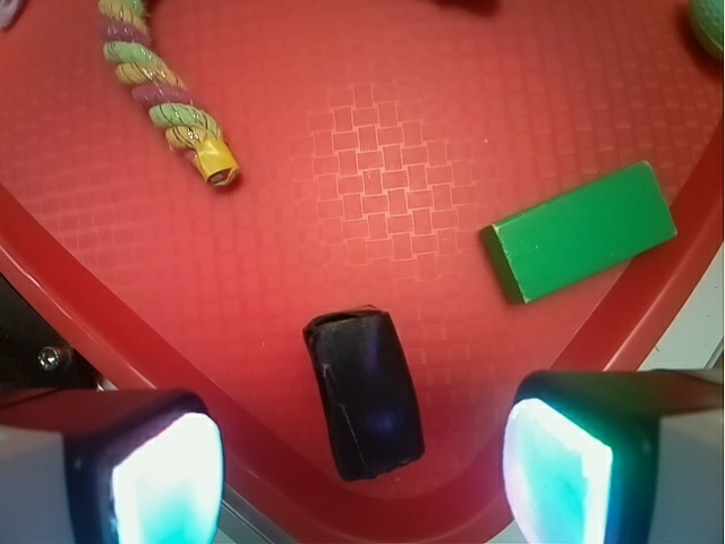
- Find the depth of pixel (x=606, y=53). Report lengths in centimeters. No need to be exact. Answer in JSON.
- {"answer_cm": 14}
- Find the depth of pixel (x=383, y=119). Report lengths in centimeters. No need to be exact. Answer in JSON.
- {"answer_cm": 15}
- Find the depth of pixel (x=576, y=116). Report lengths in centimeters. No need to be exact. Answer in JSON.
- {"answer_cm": 14}
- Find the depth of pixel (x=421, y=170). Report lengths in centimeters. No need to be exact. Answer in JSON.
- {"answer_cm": 15}
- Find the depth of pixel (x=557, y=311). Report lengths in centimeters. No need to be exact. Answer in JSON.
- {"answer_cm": 14}
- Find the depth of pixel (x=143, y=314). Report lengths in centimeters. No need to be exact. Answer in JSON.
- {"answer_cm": 15}
